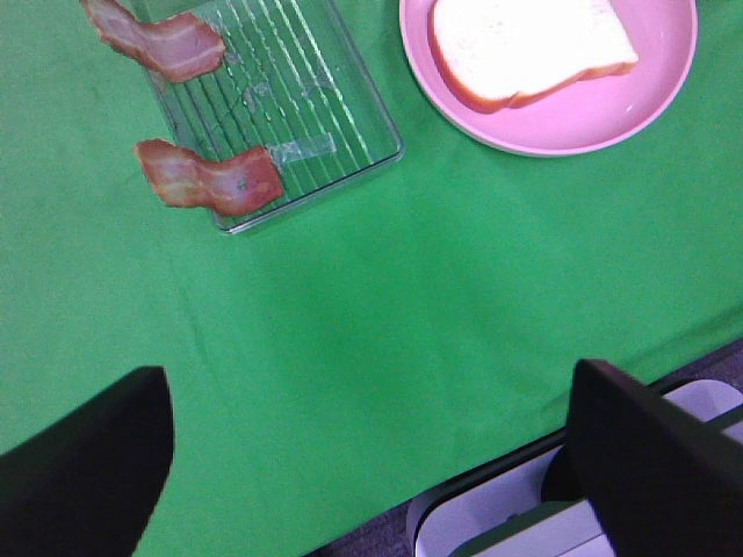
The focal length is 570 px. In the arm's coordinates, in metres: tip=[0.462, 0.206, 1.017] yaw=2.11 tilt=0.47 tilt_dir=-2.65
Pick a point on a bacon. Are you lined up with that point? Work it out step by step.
Bacon: pixel (209, 181)
Spot straight below the gripper: (350, 339)
Error right in the picture ≈ -0.097 m
Error up in the picture ≈ 0.106 m
Picture right, in the arm's axes = (cos(yaw), sin(yaw)) = (cos(2.11), sin(2.11)) = (-0.513, 0.858)
Picture up, in the arm's axes = (-sin(yaw), cos(yaw)) = (-0.858, -0.513)
Move = error right * picture right + error up * picture up = -0.097 * (-0.513, 0.858) + 0.106 * (-0.858, -0.513) = (-0.041, -0.138) m
Target = tip + move = (0.462, 0.206) + (-0.041, -0.138) = (0.421, 0.068) m
Distance to move = sqrt((-0.041)^2 + (-0.138)^2) = 0.144 m
Lined up (within 0.02 m)? 0.144 >= 0.02, so no
